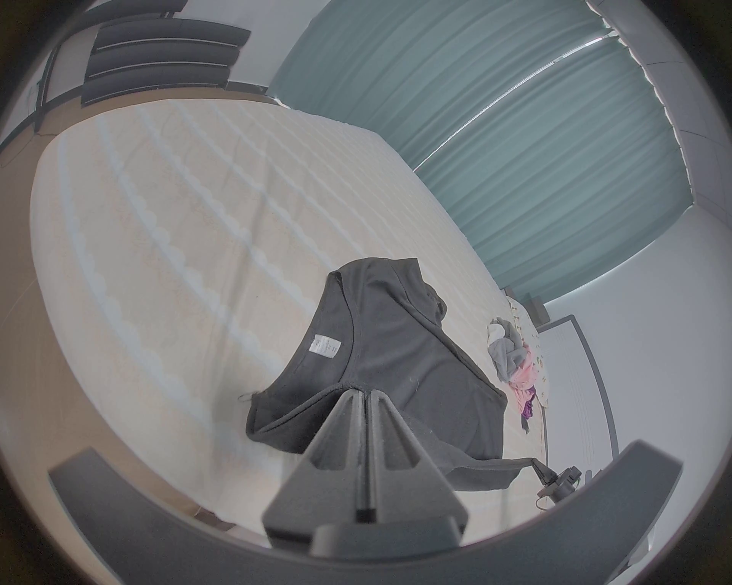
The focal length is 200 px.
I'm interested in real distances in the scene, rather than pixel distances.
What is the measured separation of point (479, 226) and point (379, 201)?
1.285m

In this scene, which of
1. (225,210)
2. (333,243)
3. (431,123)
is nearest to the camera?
(225,210)

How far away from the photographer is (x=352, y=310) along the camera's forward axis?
268mm

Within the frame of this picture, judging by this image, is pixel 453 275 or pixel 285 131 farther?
pixel 453 275

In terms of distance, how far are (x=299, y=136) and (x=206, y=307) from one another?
0.476m

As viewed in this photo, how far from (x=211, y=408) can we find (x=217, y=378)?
1.01 inches

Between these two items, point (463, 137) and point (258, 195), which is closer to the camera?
point (258, 195)

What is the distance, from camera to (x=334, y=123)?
0.641 m

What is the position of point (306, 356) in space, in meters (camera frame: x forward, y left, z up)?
(0.198, 0.062, -0.067)

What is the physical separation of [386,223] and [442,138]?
1.273 metres

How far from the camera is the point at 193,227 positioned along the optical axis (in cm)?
16.7

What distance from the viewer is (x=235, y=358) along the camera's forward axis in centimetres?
15.2

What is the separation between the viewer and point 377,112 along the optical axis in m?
1.199

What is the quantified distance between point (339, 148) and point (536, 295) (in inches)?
78.02

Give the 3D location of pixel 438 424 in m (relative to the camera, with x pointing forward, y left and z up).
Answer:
(0.277, -0.120, -0.218)

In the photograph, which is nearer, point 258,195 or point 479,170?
point 258,195

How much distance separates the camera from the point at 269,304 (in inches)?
7.78

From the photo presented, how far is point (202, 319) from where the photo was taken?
5.71 inches

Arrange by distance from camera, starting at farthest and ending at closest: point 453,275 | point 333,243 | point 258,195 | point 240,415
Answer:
point 453,275 > point 333,243 > point 258,195 > point 240,415

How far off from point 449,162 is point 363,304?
4.876ft

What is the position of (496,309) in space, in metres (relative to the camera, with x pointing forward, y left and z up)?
(0.905, -0.678, -0.090)

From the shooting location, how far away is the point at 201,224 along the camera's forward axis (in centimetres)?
17.4

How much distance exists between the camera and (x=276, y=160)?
12.09 inches
